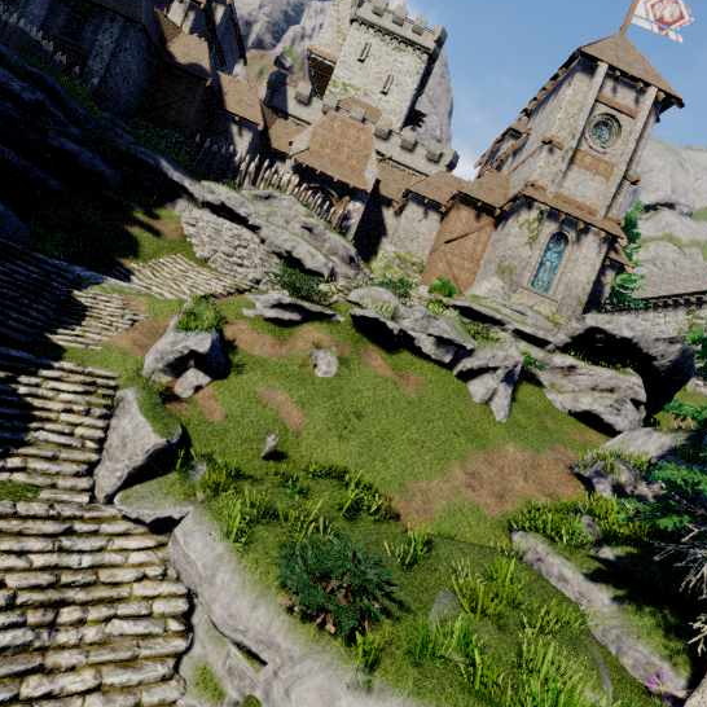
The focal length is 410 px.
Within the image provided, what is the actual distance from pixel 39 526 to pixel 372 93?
54.7 m

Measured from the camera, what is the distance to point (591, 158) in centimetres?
2523

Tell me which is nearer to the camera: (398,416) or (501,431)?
(398,416)

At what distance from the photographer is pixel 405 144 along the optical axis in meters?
44.4

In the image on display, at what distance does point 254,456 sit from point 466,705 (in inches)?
295

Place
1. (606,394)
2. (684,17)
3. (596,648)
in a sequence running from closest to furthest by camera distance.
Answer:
(596,648) < (606,394) < (684,17)

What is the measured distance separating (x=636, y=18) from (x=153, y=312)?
119 ft

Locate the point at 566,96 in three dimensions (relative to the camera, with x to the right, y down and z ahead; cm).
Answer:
(1287, -1553, 2523)

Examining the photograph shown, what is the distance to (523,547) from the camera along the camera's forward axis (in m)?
11.0

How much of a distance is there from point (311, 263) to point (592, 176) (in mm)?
18105

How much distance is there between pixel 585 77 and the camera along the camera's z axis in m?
25.2

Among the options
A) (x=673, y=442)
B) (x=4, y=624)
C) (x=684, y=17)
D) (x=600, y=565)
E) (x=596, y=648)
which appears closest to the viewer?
(x=4, y=624)

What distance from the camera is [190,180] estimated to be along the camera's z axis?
20.9m

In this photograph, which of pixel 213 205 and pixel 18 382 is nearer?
pixel 18 382

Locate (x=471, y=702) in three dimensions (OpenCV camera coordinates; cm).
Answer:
(153, 451, 534)

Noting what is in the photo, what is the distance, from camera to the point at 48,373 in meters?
10.4

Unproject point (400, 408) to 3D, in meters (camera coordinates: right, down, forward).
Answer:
(1.68, 1.96, 14.71)

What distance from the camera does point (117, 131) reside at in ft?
63.9

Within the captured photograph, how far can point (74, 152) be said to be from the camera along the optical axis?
1729cm

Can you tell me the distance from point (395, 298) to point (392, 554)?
992cm

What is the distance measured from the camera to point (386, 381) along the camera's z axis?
15423 mm

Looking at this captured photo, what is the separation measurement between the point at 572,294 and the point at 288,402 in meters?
20.3

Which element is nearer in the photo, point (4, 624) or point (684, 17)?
point (4, 624)
